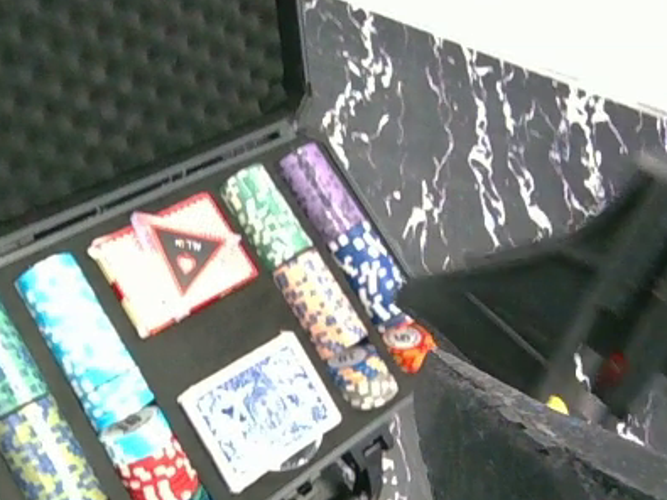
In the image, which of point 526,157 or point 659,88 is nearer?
point 526,157

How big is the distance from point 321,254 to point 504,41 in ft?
1.264

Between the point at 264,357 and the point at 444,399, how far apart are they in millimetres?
334

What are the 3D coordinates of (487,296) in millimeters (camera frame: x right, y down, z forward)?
(56, 18, 290)

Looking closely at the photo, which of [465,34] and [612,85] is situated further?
[612,85]

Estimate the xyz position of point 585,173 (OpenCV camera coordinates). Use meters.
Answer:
(0.246, -0.076, 0.787)

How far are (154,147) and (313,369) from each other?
0.598 ft

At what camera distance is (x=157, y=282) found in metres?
0.439

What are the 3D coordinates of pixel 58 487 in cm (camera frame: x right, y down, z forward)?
(-14.4, 12.5, 36.2)

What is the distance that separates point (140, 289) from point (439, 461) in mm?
325

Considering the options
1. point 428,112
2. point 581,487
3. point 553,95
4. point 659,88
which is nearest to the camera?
point 581,487

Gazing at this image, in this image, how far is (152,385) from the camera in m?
0.422

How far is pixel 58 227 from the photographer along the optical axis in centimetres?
43.4

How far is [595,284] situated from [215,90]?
0.334m

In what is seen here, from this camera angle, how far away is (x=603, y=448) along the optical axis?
3.83 inches

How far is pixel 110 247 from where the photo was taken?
1.422 ft

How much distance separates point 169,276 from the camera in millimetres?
443

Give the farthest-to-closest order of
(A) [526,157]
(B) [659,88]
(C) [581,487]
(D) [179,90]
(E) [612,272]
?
(B) [659,88] → (A) [526,157] → (D) [179,90] → (E) [612,272] → (C) [581,487]

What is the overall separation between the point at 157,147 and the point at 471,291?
27.2cm

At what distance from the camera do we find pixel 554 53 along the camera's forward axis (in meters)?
0.809

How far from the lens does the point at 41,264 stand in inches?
15.78

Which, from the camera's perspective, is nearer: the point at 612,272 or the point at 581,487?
the point at 581,487

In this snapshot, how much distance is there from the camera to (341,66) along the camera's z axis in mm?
674
